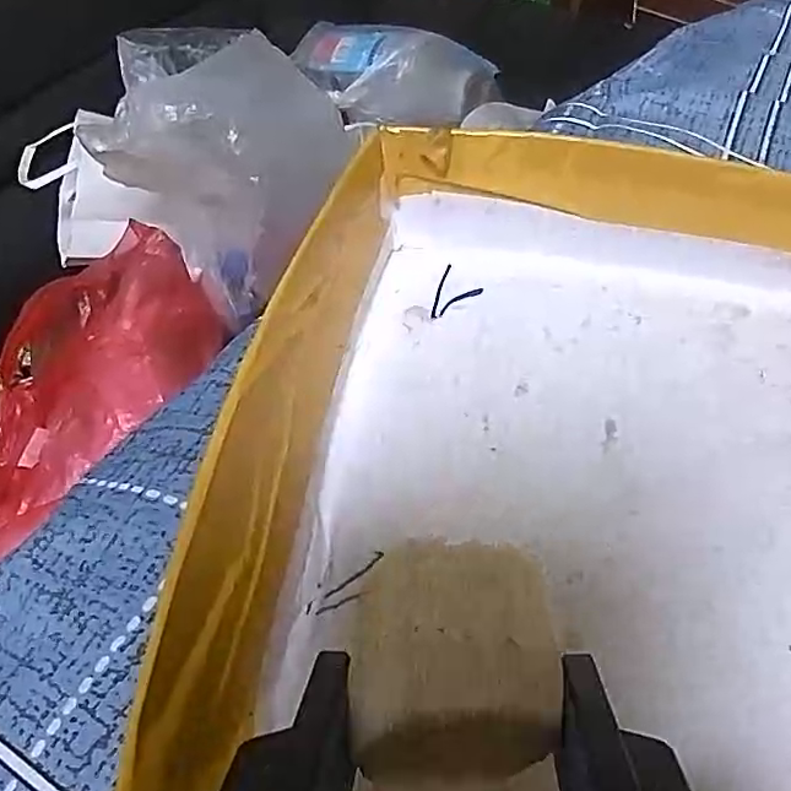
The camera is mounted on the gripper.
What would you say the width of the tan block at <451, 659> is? 3.0 centimeters
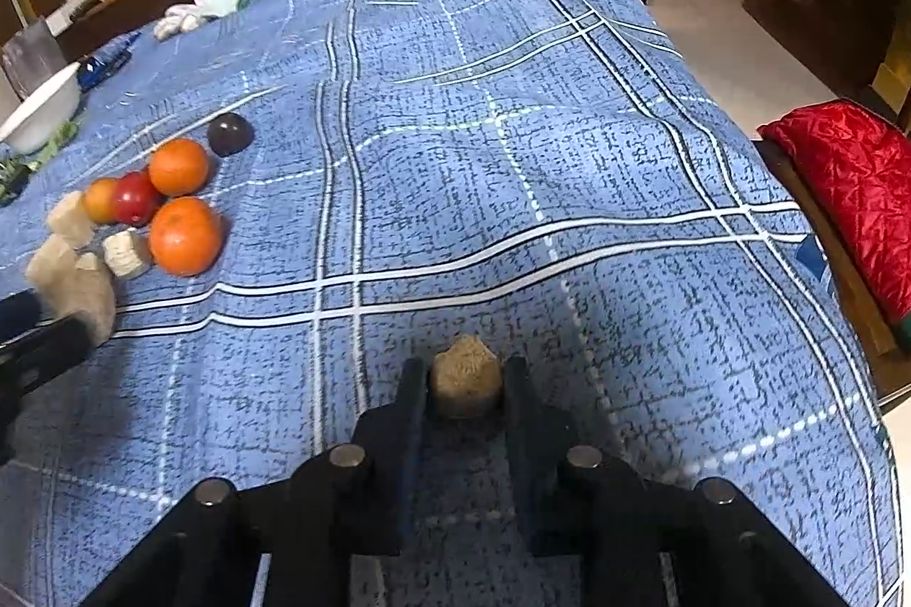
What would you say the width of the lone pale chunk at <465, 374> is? 1.9 centimeters
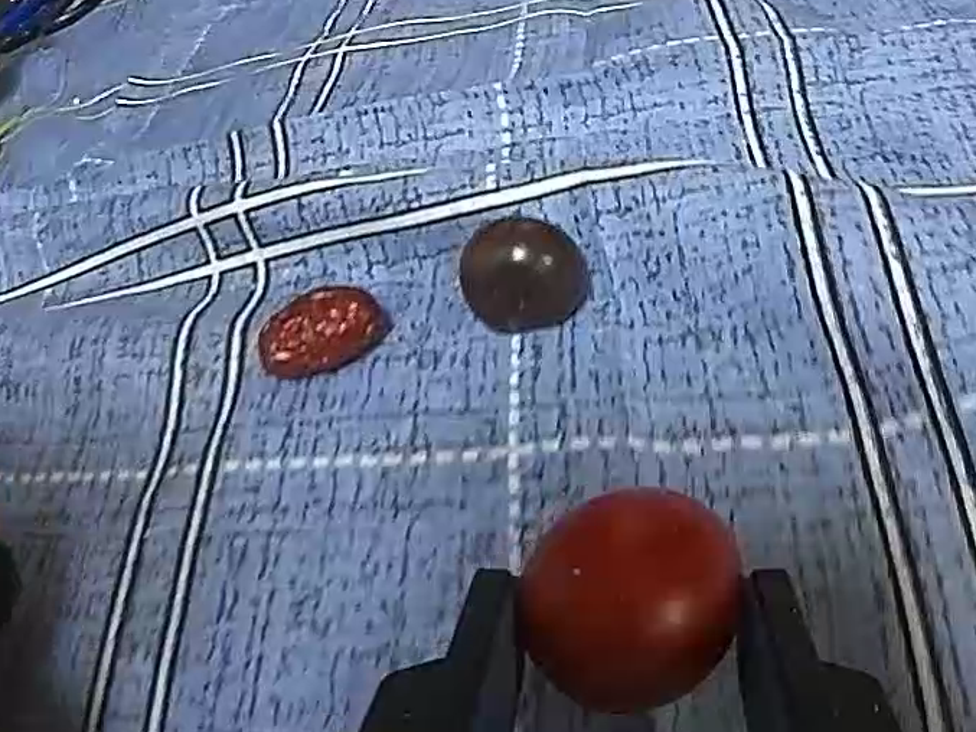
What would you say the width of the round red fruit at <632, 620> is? 2.8 centimeters
